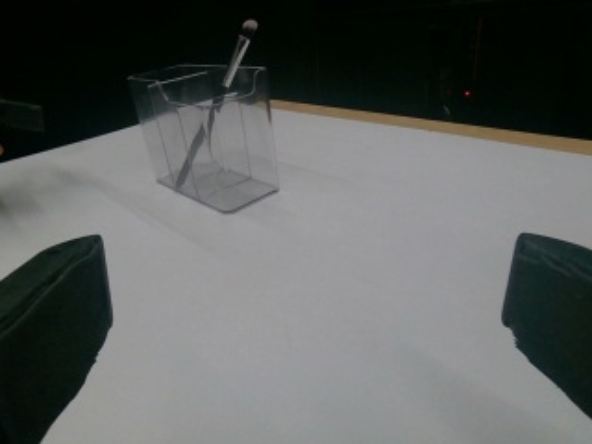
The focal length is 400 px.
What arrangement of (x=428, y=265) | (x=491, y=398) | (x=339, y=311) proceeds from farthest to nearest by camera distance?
(x=428, y=265), (x=339, y=311), (x=491, y=398)

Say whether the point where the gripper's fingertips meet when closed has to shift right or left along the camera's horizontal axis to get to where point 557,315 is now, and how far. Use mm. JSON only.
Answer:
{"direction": "right", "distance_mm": 45}

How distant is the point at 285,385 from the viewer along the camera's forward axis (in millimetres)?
173

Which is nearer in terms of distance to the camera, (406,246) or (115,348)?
(115,348)

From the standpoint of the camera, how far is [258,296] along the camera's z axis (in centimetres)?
22.6

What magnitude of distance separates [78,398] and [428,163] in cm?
32.3

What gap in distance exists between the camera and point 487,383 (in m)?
0.167

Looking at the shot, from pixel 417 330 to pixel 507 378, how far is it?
4.1cm

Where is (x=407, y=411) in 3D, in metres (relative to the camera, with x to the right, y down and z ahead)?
(0.043, 0.074, 0.159)

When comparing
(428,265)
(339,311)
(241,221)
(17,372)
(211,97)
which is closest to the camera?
(17,372)

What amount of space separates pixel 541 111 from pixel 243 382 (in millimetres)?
1778

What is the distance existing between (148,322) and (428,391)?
14.2 centimetres

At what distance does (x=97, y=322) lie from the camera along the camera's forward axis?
0.078 metres

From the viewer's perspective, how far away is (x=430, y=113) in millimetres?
1810

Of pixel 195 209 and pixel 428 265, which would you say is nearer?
pixel 428 265

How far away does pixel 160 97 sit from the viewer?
31.7cm

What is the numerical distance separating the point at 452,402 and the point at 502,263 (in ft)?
0.343

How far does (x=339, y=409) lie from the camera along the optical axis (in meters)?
0.161

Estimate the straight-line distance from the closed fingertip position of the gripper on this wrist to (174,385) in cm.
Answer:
10.8

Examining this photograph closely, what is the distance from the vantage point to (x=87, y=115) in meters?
0.742

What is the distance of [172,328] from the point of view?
0.209 metres

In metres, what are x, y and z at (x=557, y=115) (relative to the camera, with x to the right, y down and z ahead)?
(0.969, -0.395, 1.550)

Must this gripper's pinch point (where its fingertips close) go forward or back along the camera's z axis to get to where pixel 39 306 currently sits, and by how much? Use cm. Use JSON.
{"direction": "back", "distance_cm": 5.1}

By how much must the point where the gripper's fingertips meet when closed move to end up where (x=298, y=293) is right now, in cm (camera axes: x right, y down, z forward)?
(0.0, 3.4, 11.5)

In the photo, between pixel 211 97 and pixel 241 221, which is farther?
pixel 211 97

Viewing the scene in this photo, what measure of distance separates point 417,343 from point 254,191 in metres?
0.185

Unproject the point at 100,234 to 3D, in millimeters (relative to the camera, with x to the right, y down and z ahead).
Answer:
(-154, 9, 307)
